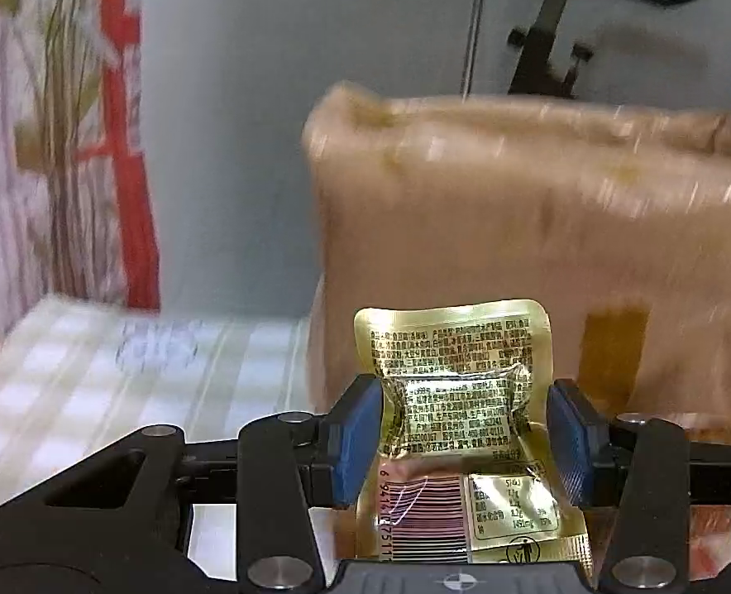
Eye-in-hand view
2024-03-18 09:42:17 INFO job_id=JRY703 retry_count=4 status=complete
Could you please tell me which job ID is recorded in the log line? JRY703
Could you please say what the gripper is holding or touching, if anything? A gold foil packet
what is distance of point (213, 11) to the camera 108.6 cm
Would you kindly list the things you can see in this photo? I can see a gold foil packet with a barcode, a black gripper with blue finger pads, a large brown box or package, a checkered cloth, and a floral-patterned fabric with a red edge.
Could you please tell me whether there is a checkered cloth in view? Yes, there is a checkered cloth on the left side of the photo.
